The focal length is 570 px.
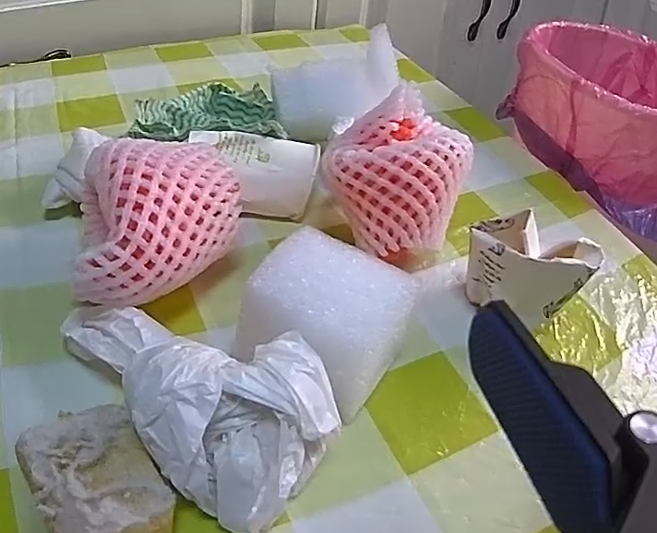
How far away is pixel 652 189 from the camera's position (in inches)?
17.76

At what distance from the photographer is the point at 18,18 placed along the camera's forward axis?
0.49 meters

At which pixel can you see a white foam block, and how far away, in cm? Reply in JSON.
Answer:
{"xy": [330, 311], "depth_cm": 24.1}

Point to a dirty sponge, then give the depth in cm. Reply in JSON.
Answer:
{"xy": [95, 486], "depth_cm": 19.7}

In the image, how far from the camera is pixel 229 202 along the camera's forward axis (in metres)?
0.29

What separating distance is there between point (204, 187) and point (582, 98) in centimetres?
33.7

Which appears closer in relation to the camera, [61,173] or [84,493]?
[84,493]

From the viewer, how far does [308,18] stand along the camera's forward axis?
65.3 centimetres

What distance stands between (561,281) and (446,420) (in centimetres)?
9.2

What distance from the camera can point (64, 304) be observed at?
29.2cm

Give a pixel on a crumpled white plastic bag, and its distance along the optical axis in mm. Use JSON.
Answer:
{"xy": [229, 417], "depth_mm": 206}

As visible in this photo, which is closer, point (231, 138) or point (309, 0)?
point (231, 138)

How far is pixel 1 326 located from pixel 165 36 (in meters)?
0.43

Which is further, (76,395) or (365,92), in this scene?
(365,92)

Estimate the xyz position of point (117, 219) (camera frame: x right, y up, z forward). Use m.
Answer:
(-0.097, 0.020, 0.250)

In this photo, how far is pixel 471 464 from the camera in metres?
0.26

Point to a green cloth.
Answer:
[206, 112]

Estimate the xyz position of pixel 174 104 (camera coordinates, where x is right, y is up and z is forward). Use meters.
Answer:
(-0.111, 0.116, 0.389)

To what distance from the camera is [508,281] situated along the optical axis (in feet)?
0.98

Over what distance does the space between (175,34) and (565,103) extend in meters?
0.42

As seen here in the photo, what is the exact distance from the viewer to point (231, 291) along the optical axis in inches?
12.61
